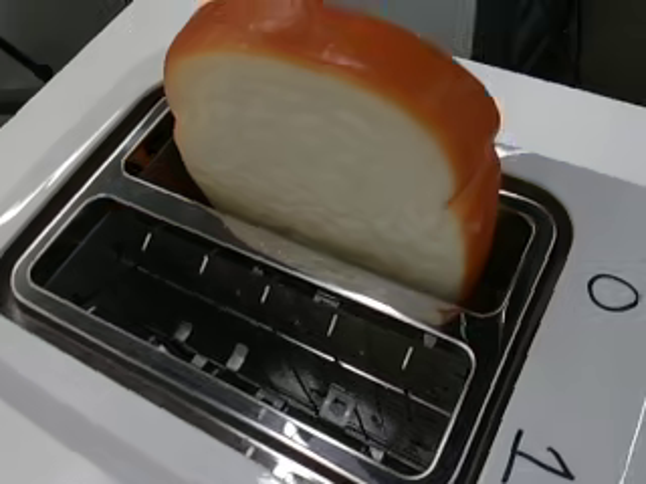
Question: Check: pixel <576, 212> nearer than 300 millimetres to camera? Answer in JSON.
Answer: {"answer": true}

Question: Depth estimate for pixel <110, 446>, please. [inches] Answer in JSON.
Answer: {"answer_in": 6.6}

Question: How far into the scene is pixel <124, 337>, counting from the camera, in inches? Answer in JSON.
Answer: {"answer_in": 7.1}

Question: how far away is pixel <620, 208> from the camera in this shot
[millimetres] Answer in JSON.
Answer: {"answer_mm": 180}

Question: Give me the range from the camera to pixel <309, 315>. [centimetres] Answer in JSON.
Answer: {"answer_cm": 19.7}

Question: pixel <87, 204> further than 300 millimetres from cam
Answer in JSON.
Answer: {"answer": false}

